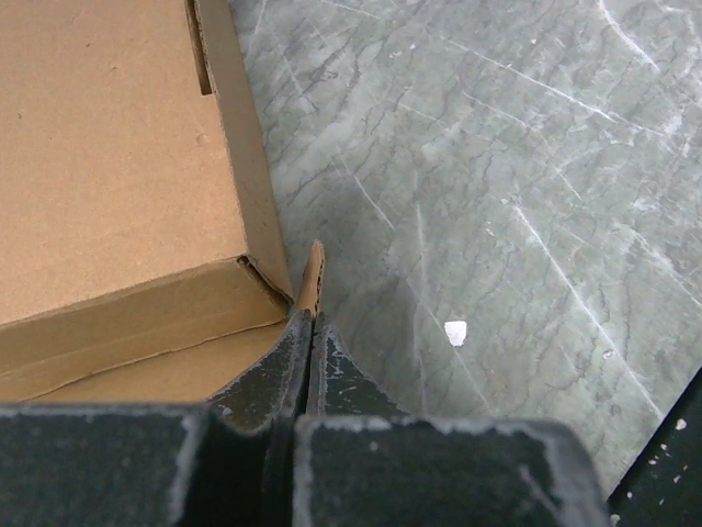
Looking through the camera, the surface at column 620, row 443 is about 16.4 centimetres away.
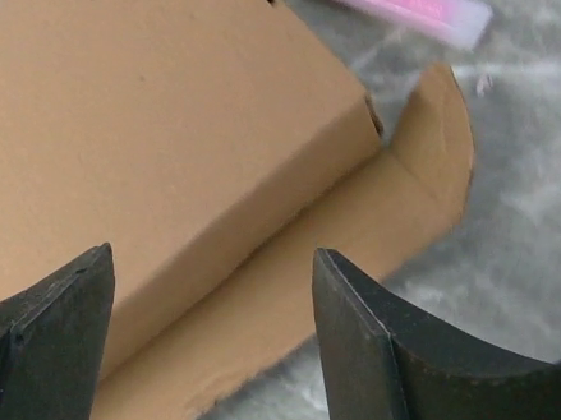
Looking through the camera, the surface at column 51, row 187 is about 25.6 centimetres away.
